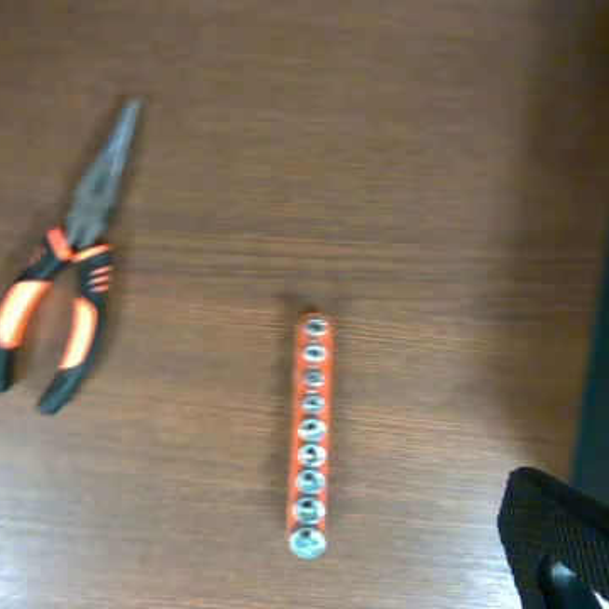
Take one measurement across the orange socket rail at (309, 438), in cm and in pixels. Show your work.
Actual span: about 12.1 cm
Edge pixels: (305, 557), (315, 312)
Span in pixels = sqrt((315 - 305)^2 + (557 - 312)^2) = 245 px
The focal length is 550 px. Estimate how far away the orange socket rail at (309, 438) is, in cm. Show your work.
Depth = focal length * actual span / span in pixels = 550 * 12.1 / 245 = 27.2 cm
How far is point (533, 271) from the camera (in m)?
0.284
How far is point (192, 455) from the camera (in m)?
0.292
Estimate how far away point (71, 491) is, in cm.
29.4
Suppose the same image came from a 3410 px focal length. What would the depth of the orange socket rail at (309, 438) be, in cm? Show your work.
Depth = focal length * actual span / span in pixels = 3410 * 12.1 / 245 = 168.4 cm
